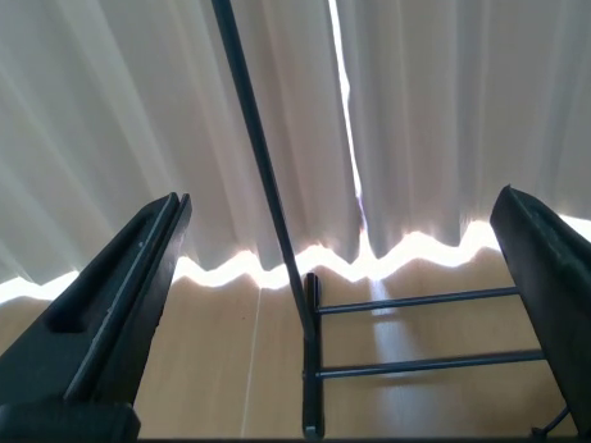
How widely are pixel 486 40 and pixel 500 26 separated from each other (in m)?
0.03

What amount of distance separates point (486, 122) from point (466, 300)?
394 mm

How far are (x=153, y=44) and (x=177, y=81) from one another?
8.1 cm

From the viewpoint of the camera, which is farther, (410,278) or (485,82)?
(410,278)

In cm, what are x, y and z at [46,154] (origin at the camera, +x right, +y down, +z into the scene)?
(-57.0, -15.5, 97.8)

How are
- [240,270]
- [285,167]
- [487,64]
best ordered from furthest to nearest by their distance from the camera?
[240,270], [285,167], [487,64]

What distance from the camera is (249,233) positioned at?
3.673 feet

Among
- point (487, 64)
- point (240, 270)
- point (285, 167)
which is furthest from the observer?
point (240, 270)

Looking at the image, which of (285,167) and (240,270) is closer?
(285,167)

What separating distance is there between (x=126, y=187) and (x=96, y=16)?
15.66 inches

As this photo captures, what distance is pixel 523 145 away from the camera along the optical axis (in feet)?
2.86

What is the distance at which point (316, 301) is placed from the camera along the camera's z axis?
102.7 cm

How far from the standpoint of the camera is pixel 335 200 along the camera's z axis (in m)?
0.99

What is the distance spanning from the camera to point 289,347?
980mm

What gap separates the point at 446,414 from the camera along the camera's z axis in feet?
2.58

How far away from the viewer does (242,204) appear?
1.04 m

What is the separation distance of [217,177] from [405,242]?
505 millimetres

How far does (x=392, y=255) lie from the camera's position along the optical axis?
1.09 metres

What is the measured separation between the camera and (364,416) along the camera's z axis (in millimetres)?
819

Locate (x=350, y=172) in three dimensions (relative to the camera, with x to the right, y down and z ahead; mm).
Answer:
(122, -111, 937)

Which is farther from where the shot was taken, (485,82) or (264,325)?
(264,325)

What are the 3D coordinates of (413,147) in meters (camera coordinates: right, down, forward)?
(0.252, -0.159, 0.898)

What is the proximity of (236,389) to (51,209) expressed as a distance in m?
0.64
